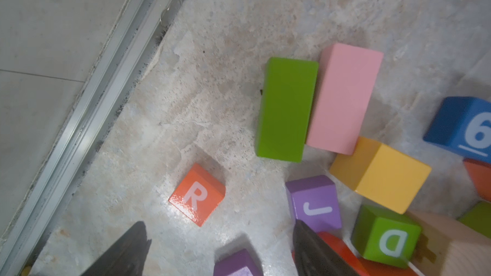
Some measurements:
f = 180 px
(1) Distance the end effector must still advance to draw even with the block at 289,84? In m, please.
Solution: About 0.049 meters
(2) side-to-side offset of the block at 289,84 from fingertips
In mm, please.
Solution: Right 42 millimeters
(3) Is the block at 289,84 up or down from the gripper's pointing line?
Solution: Up
